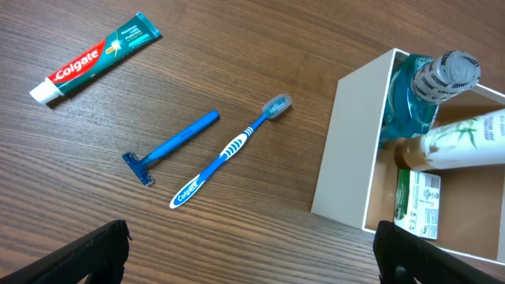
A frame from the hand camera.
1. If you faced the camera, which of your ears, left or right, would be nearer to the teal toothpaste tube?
Right.
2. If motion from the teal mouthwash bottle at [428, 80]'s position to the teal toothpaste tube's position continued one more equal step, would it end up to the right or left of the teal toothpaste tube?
Left.
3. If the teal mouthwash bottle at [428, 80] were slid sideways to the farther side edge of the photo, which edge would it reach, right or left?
Left.
